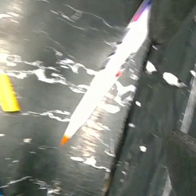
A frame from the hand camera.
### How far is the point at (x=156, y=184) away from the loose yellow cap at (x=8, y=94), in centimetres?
19.6 centimetres

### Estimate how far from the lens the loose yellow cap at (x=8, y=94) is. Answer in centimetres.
31.5 centimetres

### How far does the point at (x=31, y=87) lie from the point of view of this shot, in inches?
12.9 inches

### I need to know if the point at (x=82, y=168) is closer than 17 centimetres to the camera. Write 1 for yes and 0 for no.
0

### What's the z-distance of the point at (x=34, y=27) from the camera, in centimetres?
33.6 centimetres

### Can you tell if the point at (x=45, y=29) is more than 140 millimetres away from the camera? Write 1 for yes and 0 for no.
1

